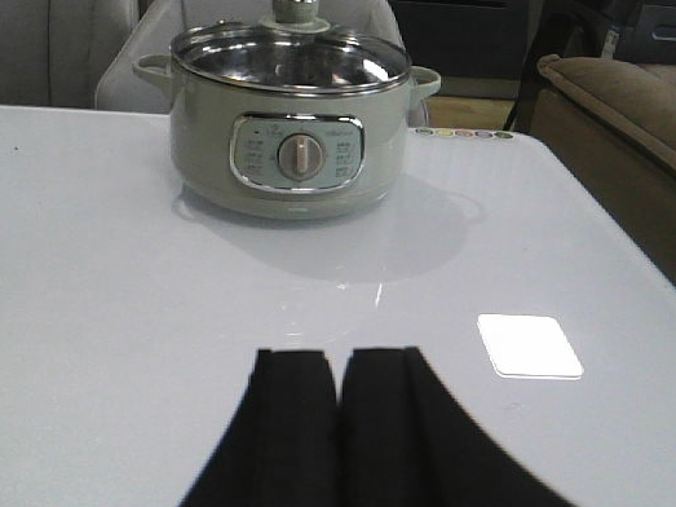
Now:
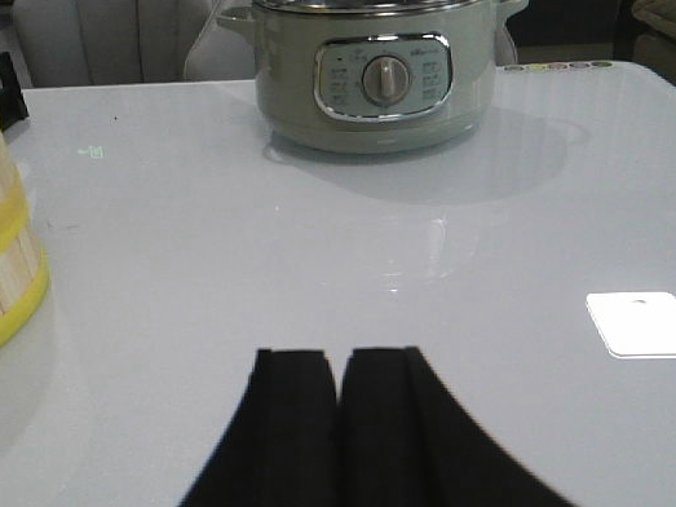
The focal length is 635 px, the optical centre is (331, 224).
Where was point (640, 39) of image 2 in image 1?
[543, 93]
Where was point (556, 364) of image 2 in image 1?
hidden
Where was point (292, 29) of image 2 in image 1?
[211, 95]
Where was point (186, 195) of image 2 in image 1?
[88, 252]
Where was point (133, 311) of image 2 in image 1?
[21, 393]
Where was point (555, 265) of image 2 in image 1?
[443, 360]
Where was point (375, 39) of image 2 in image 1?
[293, 117]
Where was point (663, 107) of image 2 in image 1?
[553, 189]
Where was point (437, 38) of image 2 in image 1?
[352, 121]
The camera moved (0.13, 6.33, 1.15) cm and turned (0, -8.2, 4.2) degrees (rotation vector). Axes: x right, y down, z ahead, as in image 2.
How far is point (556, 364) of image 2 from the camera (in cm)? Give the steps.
Same point in image 1: hidden, so can't triangulate
Depth ≈ 35.8 cm
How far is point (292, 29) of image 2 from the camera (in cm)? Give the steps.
Same point in image 1: (211, 95)
Lens distortion: small
Corrected for the turn = (211, 95) rotated by (0, 8.2, -4.2) degrees = (294, 103)
Shift in y = 103 − 29 = 74 px
Pixels from centre = 103 − 224 = -121 px
Depth = (focal length × move down − pixels from centre × move ahead) ÷ shift = (635 × 6.33 − (-121) × 1.15) ÷ 74 = (4019.55 − (-139.15)) ÷ 74 = 4158.7 ÷ 74 = 56.2 cm
